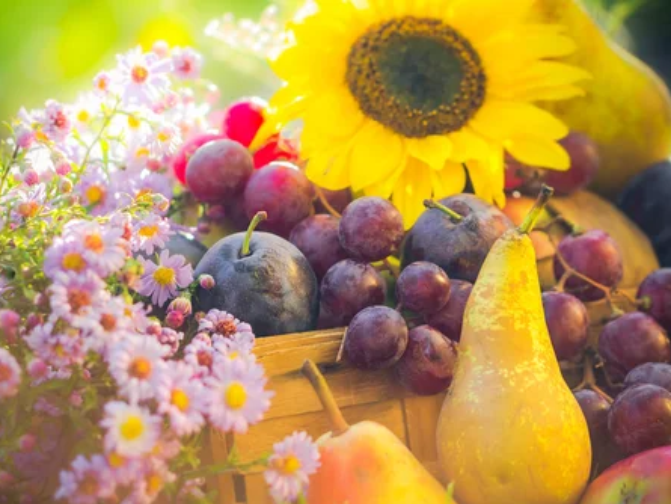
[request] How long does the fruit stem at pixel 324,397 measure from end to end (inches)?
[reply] 1.3
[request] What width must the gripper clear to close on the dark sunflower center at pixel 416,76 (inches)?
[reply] 2.4
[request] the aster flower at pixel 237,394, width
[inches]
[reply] 1.1
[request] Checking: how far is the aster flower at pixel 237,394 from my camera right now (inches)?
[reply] 17.7
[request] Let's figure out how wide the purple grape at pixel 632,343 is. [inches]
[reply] 1.0
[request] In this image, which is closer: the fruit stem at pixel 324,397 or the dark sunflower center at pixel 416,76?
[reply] fruit stem
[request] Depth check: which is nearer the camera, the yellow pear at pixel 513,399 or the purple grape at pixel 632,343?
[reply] yellow pear
